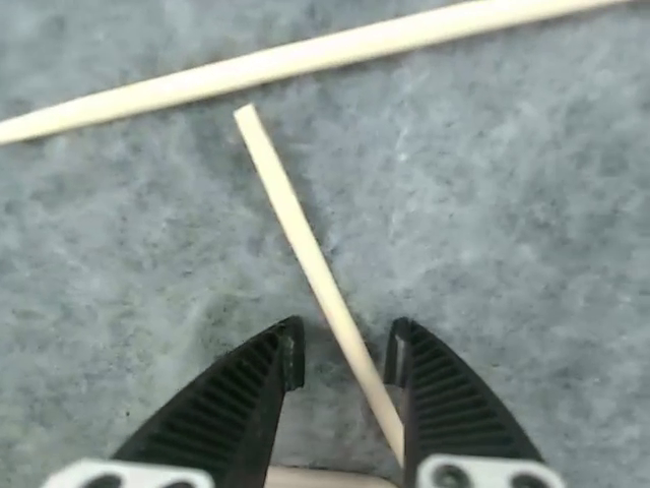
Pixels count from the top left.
How far is the chopstick at pixel (x=296, y=229) from me, looking through this camera in centimeters? Answer: Around 11.0 centimetres.
Which is at a greater distance from the camera, point (x=578, y=197) or point (x=606, y=382)? Answer: Point (x=606, y=382).
Camera-to-point (x=378, y=314) range in centimeters? Answer: Approximately 12.4 centimetres.
The chopstick at pixel (x=296, y=229) to point (x=436, y=150), how far in centimeters? Answer: Close to 3.7 centimetres.
What depth would a depth sensor at the camera report for point (x=438, y=148) in centimeters? Answer: It's roughly 10.4 centimetres from the lens.
I'm trying to figure out if point (x=436, y=150) or point (x=67, y=388) is closer to the camera. Which? Answer: Pretty sure it's point (x=436, y=150).
Point (x=16, y=104): less than 25 centimetres from camera? Answer yes or no. Answer: yes
